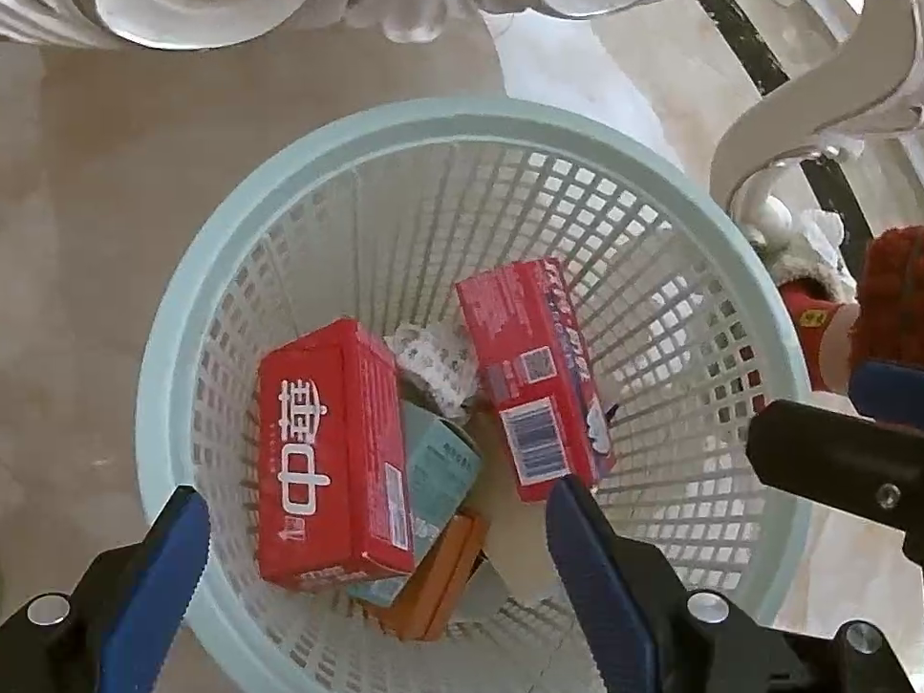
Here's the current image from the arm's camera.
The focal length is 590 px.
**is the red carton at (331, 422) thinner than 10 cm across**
yes

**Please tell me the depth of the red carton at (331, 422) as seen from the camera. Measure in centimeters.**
about 22.5 cm

